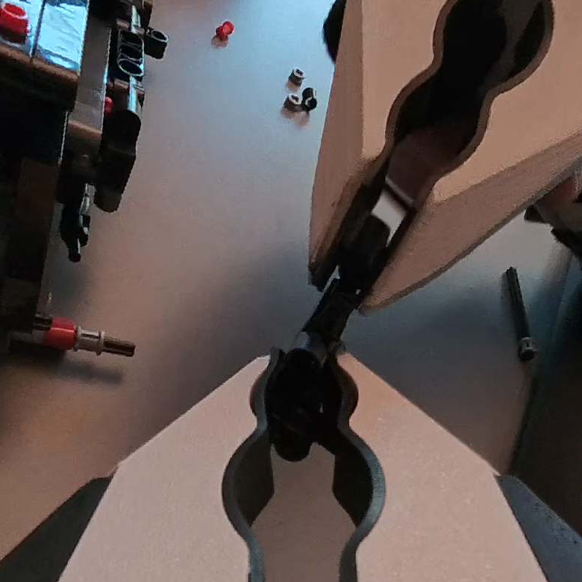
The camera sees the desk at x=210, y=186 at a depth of 10.4 inches.
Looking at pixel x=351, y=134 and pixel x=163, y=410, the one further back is pixel x=163, y=410.
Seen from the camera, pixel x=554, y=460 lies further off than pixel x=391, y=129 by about 4.0 inches.
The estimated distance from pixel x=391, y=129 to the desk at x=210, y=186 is 5.7 inches.
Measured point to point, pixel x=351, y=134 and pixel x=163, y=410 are 4.0 inches apart.
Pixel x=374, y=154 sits 5.1 inches from the camera.
